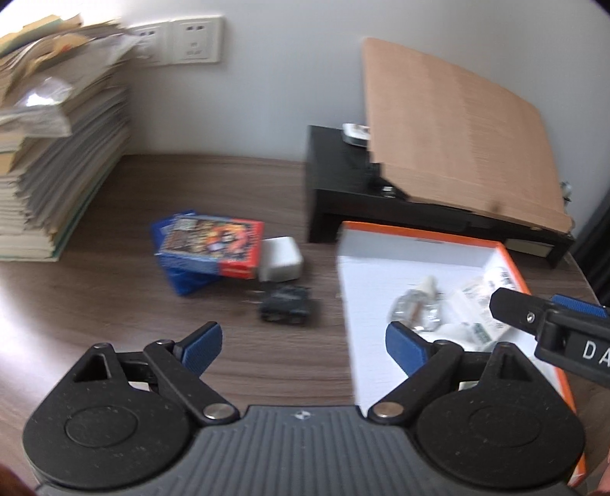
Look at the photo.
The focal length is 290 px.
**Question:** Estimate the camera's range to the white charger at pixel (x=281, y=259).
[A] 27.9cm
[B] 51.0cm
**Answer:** A

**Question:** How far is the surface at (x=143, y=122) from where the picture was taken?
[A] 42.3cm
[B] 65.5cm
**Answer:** A

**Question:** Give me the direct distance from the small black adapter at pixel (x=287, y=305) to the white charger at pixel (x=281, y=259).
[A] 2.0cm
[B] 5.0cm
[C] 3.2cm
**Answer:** B

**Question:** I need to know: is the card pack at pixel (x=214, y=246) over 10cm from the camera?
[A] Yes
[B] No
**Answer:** A

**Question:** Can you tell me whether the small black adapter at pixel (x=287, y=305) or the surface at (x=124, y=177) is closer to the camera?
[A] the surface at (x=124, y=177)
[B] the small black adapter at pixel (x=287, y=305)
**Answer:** B

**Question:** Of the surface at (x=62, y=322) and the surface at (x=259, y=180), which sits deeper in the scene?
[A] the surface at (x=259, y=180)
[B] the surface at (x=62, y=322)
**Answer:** A

